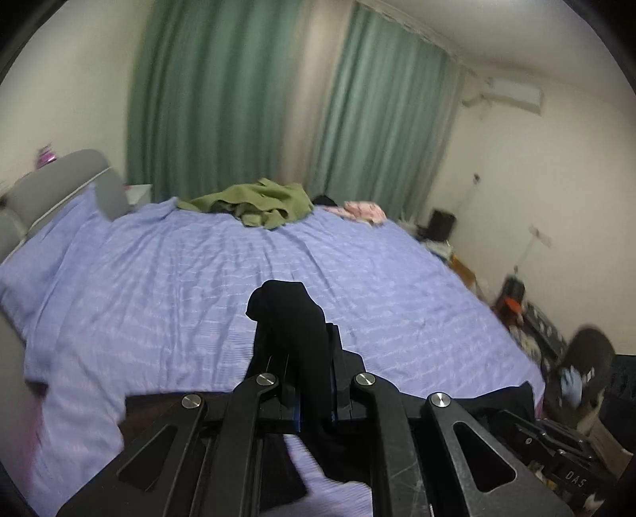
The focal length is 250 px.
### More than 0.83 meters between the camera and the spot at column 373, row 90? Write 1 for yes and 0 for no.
1

